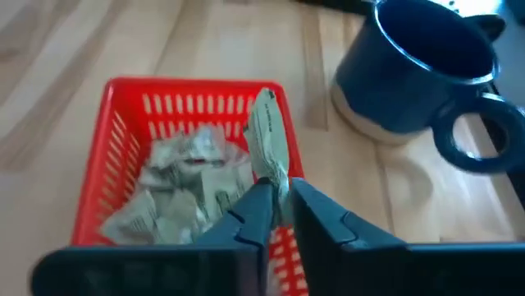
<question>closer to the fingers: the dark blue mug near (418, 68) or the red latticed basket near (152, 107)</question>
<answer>The red latticed basket</answer>
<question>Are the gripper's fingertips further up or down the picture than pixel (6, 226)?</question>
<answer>Up</answer>
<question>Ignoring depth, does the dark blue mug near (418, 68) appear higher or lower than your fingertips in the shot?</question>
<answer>Higher</answer>
